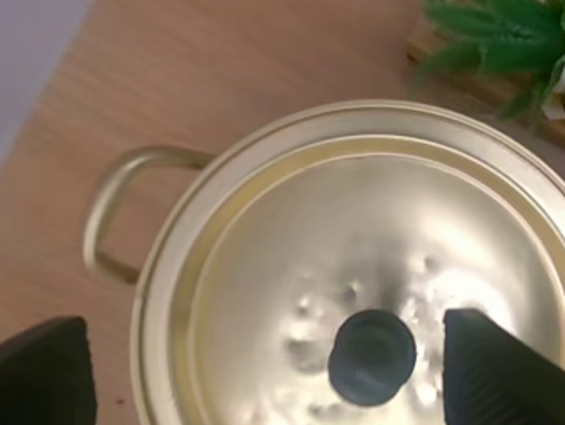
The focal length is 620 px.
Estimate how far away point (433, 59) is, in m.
0.222
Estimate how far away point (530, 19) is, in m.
0.219
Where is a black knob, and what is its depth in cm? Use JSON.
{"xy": [374, 358], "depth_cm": 18.3}
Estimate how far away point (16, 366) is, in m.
0.092
